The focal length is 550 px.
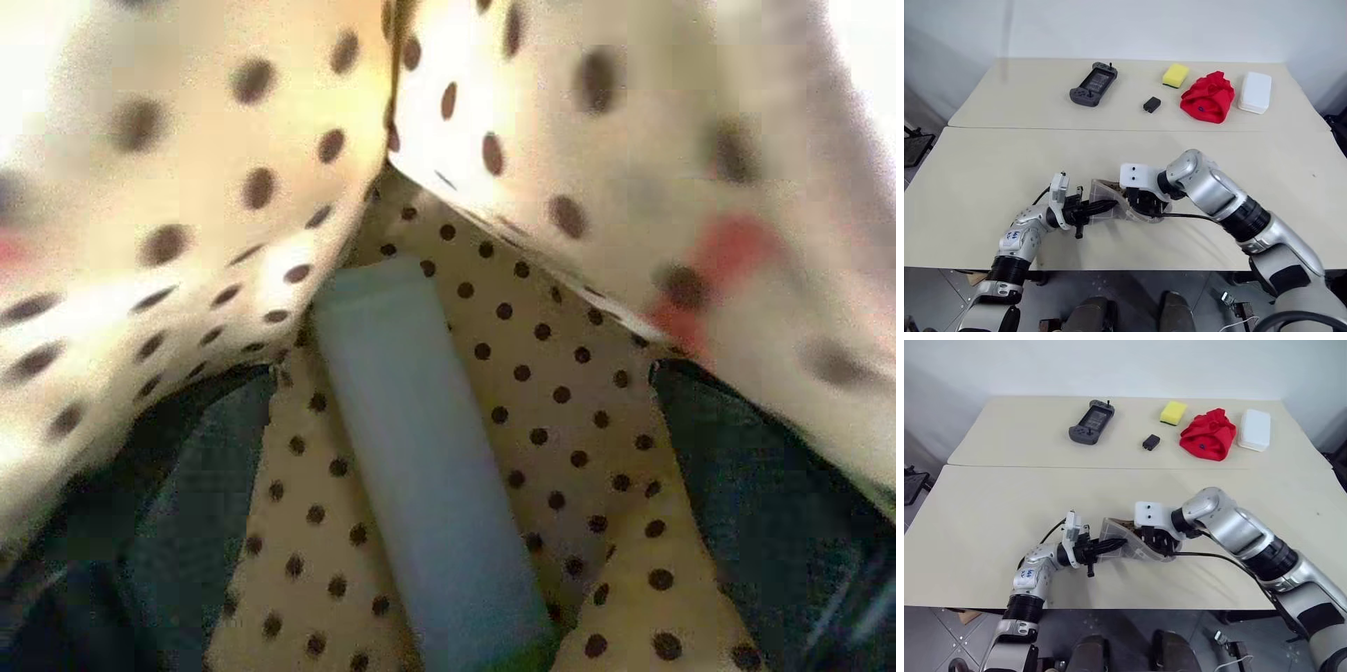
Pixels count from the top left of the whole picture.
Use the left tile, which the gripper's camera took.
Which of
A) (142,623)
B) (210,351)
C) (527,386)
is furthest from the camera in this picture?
(527,386)

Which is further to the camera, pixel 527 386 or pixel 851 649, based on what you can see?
pixel 527 386

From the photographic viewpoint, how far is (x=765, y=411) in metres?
0.073

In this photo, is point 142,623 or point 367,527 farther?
point 367,527

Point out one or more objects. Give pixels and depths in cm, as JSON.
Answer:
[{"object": "pale teal marker", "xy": [420, 489], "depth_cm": 10.2}]

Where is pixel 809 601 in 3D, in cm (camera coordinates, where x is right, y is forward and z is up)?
(4.3, 6.4, -3.1)

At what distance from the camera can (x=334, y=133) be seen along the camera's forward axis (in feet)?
0.225

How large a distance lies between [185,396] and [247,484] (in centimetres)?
1.8

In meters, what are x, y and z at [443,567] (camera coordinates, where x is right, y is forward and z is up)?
(0.000, 0.098, -0.041)

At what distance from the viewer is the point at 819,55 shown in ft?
0.119

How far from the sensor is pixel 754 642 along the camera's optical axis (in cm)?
7.2

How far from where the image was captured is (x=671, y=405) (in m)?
0.093

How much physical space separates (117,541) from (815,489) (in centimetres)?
7.8

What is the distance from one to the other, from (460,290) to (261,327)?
4.3 centimetres

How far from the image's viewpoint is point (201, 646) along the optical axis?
0.228ft

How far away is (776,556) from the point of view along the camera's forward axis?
6.9 centimetres

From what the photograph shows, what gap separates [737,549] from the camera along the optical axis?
3.05 inches
